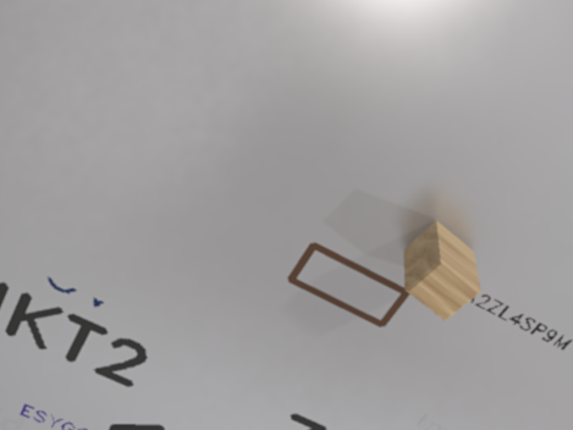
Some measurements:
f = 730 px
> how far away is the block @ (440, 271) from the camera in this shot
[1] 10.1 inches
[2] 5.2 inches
1
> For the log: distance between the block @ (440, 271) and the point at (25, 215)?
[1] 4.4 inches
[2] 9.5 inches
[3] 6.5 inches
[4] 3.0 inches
3
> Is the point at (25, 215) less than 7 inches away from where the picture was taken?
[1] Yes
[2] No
2
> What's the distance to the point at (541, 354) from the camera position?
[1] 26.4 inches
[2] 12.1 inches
2
